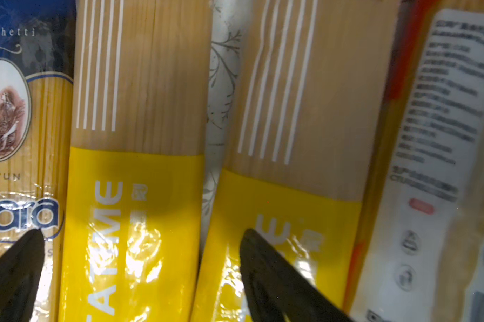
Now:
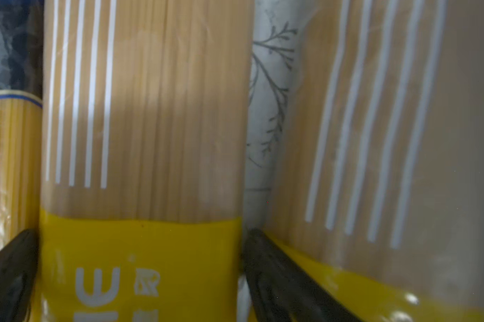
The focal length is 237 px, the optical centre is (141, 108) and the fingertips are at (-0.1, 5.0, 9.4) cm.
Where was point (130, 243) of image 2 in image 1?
[129, 166]
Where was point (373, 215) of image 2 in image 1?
[275, 146]
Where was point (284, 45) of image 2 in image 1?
[237, 45]
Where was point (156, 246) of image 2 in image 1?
[146, 168]
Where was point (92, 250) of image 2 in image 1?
[106, 170]
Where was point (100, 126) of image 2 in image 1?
[111, 93]
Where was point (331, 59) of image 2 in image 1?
[255, 52]
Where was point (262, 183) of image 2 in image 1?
[222, 140]
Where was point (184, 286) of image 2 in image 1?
[163, 194]
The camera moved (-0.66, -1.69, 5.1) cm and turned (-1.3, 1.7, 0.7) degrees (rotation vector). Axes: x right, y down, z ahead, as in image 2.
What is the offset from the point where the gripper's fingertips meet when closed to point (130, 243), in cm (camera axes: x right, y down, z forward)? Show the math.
In image 1: (129, 166)
Lens distortion: small
Without the rotation = (129, 166) rotated by (1.3, -1.7, -0.7) degrees = (123, 161)
Disparity in y = 161 - 243 = -82 px
Pixels from centre = 161 - 108 = 53 px
Depth = (focal length * move down - pixels from centre * move ahead) / disparity = (237 * (-1.69) - 53 * 5.1) / (-82) = (-400.53 - 270.3) / (-82) = -670.83 / (-82) = 8.2 cm
Right of the camera ~ -0.4 cm
Down from the camera ~ 4.4 cm
From the fingertips = (right, down, depth) - fingertips = (-0.4, 4.4, 8.2) - (-0.1, 5.0, 9.4) = (-0.3, -0.6, -1.2) cm
Between the fingers? maybe
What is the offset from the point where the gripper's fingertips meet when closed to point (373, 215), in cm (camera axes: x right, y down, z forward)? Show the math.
In image 1: (275, 146)
Lens distortion: small
Without the rotation = (275, 146) rotated by (1.3, -1.7, -0.7) degrees = (266, 138)
Disparity in x = 266 - 373 = -107 px
Pixels from centre = 266 - 141 = 125 px
Depth = (focal length * move right - pixels from centre * move ahead) / disparity = (237 * (-0.66) - 125 * 5.1) / (-107) = (-156.42 - 637.5) / (-107) = -793.92 / (-107) = 7.4 cm
Right of the camera ~ 7.3 cm
Down from the camera ~ 3.2 cm
From the fingertips = (right, down, depth) - fingertips = (7.3, 3.2, 7.4) - (-0.1, 5.0, 9.4) = (7.4, -1.8, -2.0) cm
Between the fingers? no
